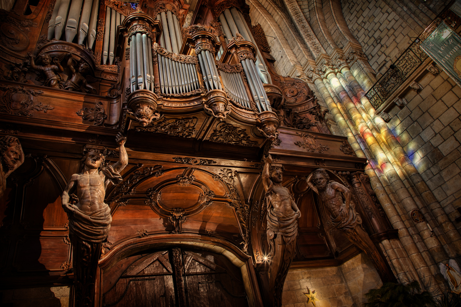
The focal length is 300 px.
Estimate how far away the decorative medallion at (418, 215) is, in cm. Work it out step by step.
Endpoints: (413, 209), (420, 222)
Actual size ≈ 30.3 cm
Size in pixels = sqrt((420 - 413)^2 + (222 - 209)^2) = 15 px
Depth = focal length * actual size / size in pixels = 300 * 30.3 / 15 = 606.0 cm
